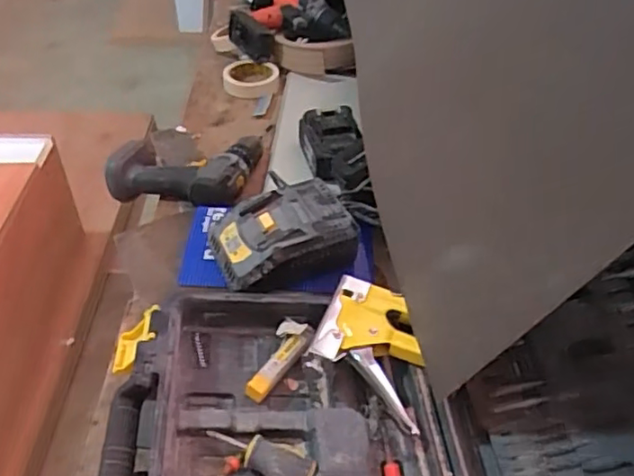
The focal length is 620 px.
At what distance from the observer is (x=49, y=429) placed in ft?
5.019

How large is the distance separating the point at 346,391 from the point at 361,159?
29.1 cm

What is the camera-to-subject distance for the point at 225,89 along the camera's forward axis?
1045 mm

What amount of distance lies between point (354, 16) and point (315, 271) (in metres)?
0.546

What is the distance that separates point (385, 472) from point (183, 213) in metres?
0.430

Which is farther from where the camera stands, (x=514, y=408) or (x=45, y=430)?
(x=45, y=430)

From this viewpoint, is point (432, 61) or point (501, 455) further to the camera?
point (432, 61)

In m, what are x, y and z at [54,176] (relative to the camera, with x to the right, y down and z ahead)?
(-0.664, -0.155, 1.521)

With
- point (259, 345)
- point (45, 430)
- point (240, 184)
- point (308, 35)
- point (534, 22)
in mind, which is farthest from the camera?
point (45, 430)

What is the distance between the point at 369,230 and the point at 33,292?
1112 mm

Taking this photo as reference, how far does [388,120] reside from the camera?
1079 mm

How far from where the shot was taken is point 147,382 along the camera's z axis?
1.765ft

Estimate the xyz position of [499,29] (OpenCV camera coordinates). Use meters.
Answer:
(0.294, -0.338, 1.012)

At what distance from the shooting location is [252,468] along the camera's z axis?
20.83 inches

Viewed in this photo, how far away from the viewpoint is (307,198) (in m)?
0.681

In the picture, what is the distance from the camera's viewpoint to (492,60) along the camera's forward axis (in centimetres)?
106.1

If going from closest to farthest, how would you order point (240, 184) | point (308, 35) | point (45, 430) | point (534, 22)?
point (240, 184)
point (534, 22)
point (308, 35)
point (45, 430)

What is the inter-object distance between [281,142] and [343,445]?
47.7 cm

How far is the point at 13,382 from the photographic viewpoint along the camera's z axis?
149.2 cm

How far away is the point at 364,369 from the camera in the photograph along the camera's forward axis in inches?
22.85

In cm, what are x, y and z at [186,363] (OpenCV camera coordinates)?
(-13.0, 12.5, 60.5)

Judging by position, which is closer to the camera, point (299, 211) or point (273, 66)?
point (299, 211)

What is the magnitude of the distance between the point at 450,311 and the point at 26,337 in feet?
4.285
